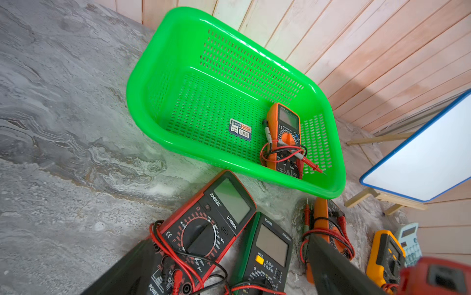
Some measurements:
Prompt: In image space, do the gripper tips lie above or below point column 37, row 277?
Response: In the image, the gripper tips are above point column 37, row 277.

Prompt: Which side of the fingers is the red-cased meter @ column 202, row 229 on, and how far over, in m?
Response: It comes to 0.04 meters left.

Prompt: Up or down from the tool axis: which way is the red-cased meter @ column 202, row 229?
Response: In the gripper frame, pointing straight at the red-cased meter @ column 202, row 229 requires the gripper to move down.

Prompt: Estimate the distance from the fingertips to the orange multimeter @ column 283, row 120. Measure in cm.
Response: Approximately 32 centimeters.

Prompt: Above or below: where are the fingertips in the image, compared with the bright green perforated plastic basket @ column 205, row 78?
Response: In the image, the fingertips are below the bright green perforated plastic basket @ column 205, row 78.

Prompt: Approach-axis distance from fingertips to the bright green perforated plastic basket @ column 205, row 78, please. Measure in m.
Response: Approx. 0.34 meters.

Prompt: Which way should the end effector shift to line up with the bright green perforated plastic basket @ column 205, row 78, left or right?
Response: Easy: left.

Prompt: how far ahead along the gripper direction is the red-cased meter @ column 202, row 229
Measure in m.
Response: About 0.09 meters along the axis.

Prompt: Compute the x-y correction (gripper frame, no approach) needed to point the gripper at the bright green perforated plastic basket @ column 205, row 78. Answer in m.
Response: It's 0.06 meters left and 0.06 meters up in the gripper's frame.

